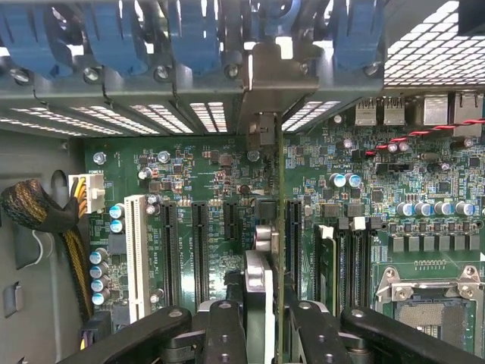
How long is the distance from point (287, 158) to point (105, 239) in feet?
0.437

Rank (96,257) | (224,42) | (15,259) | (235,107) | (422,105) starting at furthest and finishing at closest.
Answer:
(96,257) → (422,105) → (15,259) → (235,107) → (224,42)

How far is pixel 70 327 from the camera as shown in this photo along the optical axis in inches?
7.35

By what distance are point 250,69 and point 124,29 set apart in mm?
34

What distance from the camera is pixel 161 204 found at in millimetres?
194

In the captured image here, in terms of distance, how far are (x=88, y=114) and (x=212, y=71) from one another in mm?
59

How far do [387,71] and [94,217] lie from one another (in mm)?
192

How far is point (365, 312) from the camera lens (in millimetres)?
103

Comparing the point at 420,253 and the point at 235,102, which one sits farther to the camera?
the point at 420,253

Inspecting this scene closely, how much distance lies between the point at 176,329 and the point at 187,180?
0.379 feet

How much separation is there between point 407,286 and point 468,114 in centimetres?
11.4

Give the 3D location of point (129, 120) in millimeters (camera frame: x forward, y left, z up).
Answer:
(133, 50, 29)

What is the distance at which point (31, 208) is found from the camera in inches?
5.04

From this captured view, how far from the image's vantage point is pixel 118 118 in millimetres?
126

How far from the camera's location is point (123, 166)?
0.196 meters

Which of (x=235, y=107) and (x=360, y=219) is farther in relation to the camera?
(x=360, y=219)

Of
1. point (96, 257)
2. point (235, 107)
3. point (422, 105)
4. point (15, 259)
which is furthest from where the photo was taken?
point (96, 257)

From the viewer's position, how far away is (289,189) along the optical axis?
0.653 ft

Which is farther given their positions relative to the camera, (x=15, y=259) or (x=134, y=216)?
(x=134, y=216)

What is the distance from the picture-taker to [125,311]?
0.198m

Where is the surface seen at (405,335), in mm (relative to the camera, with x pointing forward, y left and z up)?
(87, -48, -44)

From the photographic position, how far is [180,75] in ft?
0.283

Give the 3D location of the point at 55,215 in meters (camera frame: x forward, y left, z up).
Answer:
(0.136, 0.086, -0.014)
